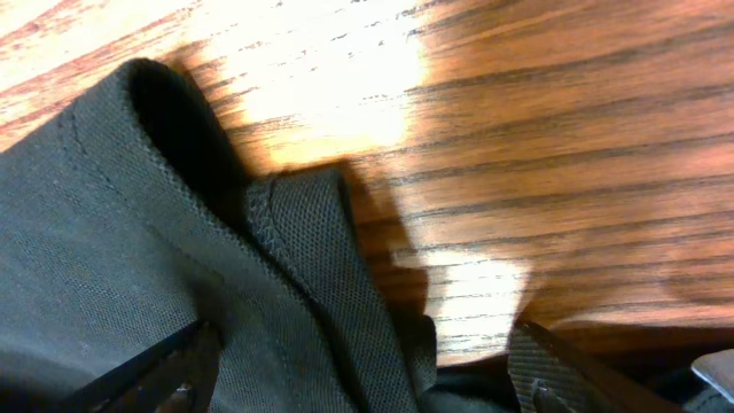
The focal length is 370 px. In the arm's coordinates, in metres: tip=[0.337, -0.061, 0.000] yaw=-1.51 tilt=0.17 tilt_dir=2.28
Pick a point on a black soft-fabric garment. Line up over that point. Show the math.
Black soft-fabric garment: pixel (135, 257)
Going straight down, the gripper lands at: (362, 341)
Offset right in the picture: about -0.053 m
Offset up in the picture: about 0.024 m
Picture right, in the arm's axes = (cos(yaw), sin(yaw)) = (cos(-1.51), sin(-1.51)) = (0.061, -0.998)
Picture up, in the arm's axes = (-sin(yaw), cos(yaw)) = (0.998, 0.061)
Move = offset right * picture right + offset up * picture up = -0.053 * (0.061, -0.998) + 0.024 * (0.998, 0.061) = (0.021, 0.054) m
New position = tip + move = (0.337, -0.061) + (0.021, 0.054) = (0.358, -0.007) m
Length of the move = sqrt(0.021^2 + 0.054^2) = 0.058 m
Lined up before the move (within 0.02 m)? 0.058 >= 0.02, so no
